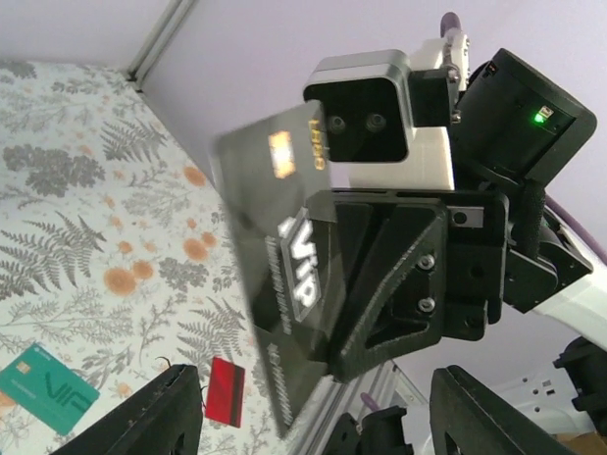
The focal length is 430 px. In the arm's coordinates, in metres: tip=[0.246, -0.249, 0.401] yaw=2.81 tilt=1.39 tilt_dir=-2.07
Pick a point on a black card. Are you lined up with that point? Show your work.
Black card: at (272, 162)
Where the gripper would land if lowered straight down: below the picture
Offset right in the picture ≈ -0.031 m
Offset up in the picture ≈ 0.039 m
Picture right, in the arm's axes = (cos(yaw), sin(yaw)) = (cos(2.81), sin(2.81)) = (-0.946, 0.326)
Picture up, in the arm's axes = (-sin(yaw), cos(yaw)) = (-0.326, -0.946)
Move = offset right × picture right + offset up × picture up = -0.031 × (-0.946, 0.326) + 0.039 × (-0.326, -0.946) = (0.017, -0.047) m
New position = tip + move = (0.246, -0.249) + (0.017, -0.047) = (0.263, -0.296) m
Length of the move = √(0.017² + (-0.047)²) = 0.050 m
Lined up (within 0.02 m)? 0.050 ≥ 0.02, so no
